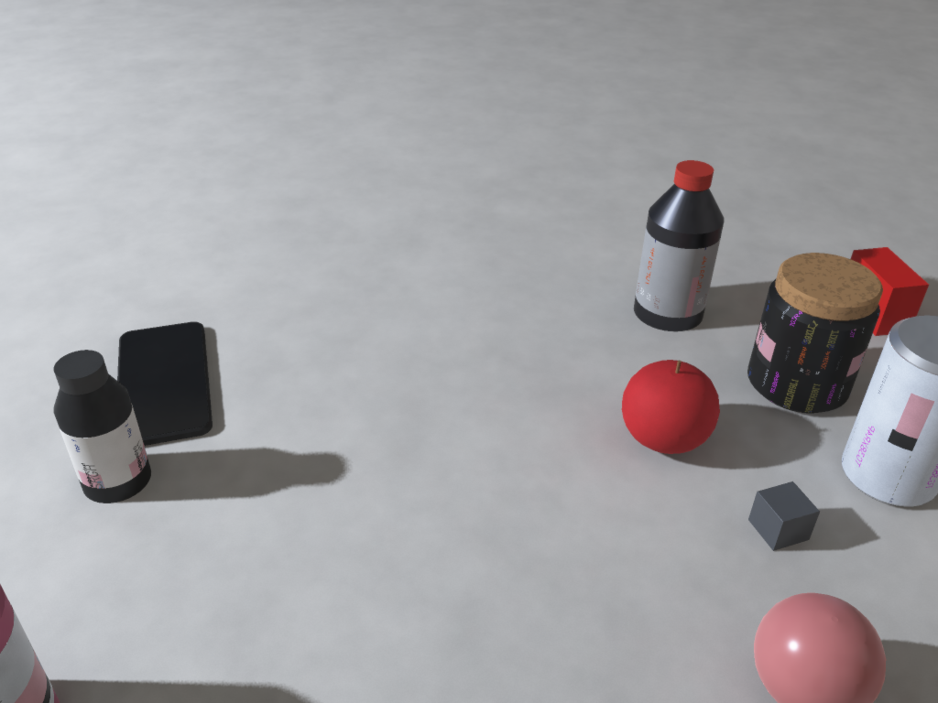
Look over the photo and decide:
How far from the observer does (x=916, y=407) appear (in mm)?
552

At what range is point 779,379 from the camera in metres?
0.668

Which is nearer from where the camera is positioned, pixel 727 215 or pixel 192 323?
pixel 192 323

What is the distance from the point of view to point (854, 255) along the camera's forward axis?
78.2cm

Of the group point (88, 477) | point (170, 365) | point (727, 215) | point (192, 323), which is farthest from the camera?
point (727, 215)

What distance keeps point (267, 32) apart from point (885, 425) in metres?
1.169

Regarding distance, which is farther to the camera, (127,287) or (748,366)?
(127,287)

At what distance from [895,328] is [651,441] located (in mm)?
176

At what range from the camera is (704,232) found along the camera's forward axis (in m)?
0.706

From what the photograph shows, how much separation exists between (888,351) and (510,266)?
14.79 inches

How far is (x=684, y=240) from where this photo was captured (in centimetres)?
71.0

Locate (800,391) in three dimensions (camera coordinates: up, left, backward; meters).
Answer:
(-0.030, -0.253, -0.663)

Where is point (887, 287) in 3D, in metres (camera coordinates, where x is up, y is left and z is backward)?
(0.054, -0.357, -0.741)

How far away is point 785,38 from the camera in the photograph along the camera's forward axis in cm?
141.1

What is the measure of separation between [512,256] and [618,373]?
19.9 cm

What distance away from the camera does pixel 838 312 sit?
2.033 feet

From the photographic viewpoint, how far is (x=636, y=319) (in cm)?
77.9
